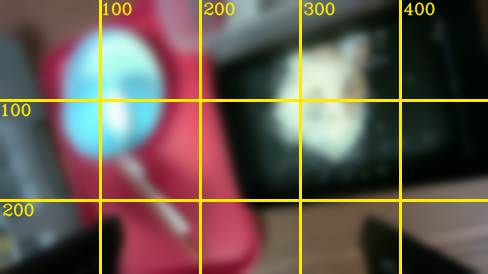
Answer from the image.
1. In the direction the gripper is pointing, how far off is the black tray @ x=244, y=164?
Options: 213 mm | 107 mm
213 mm
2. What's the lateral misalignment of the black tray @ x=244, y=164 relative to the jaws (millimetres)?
right: 2 mm
